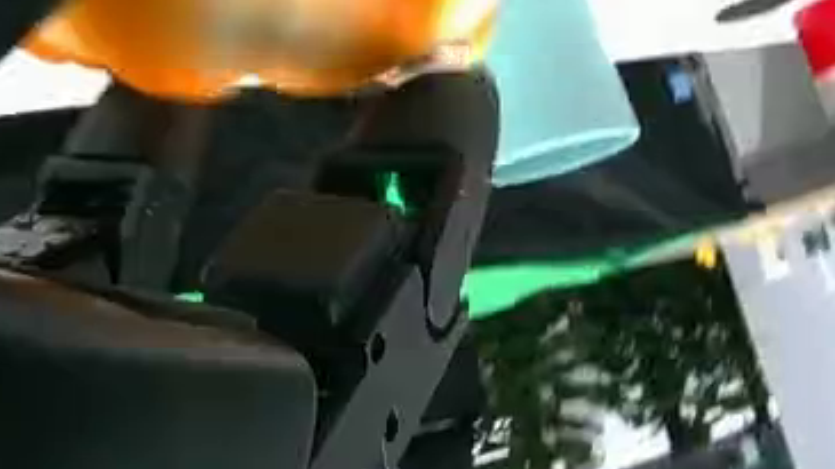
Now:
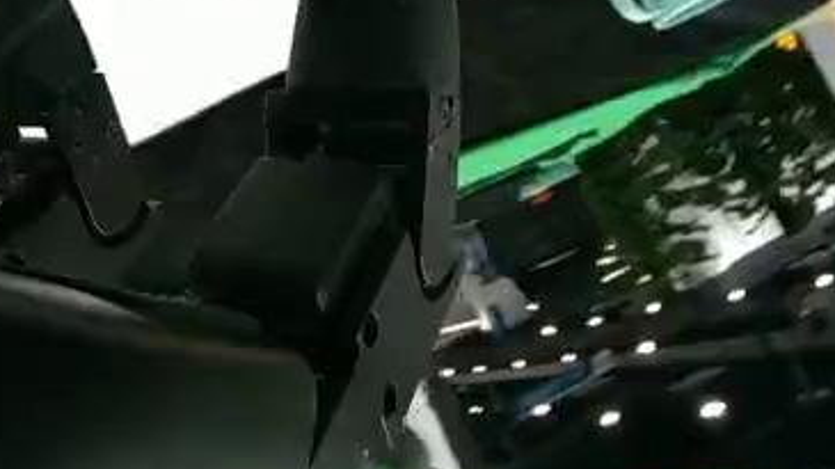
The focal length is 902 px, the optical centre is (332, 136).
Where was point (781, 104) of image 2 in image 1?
[694, 319]
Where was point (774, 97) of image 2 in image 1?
[689, 310]
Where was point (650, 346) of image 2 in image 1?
out of view
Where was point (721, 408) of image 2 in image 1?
out of view
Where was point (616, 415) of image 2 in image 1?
out of view
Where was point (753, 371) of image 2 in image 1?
out of view
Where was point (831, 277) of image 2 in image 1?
out of view
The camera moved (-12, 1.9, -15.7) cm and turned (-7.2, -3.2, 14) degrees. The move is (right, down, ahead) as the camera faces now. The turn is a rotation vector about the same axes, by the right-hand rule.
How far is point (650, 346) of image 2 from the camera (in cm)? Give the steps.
Same point in image 1: out of view, so can't triangulate
Depth ≈ 486.5 cm
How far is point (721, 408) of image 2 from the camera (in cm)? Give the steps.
Same point in image 1: out of view, so can't triangulate
Depth ≈ 468.4 cm
